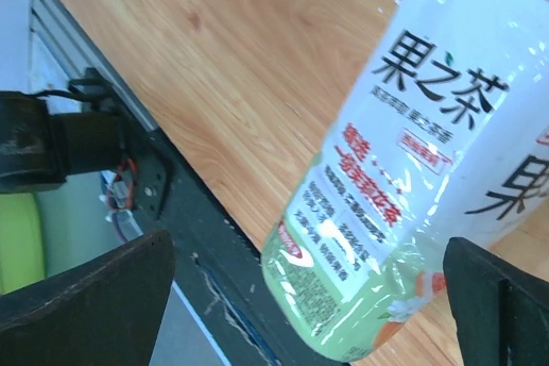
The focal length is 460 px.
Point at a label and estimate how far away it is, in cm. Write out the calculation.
Position in the image: (412, 156)
Endpoints: (354, 84), (512, 229)
Size in the image = sqrt((512 - 354)^2 + (229 - 84)^2) = 214 px
Physical size: about 7.8 cm
Distance from the camera = focal length * physical size / size in the image = 460 * 7.8 / 214 = 16.8 cm
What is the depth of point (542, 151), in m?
0.138
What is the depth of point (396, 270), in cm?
17.3
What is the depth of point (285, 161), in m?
0.319
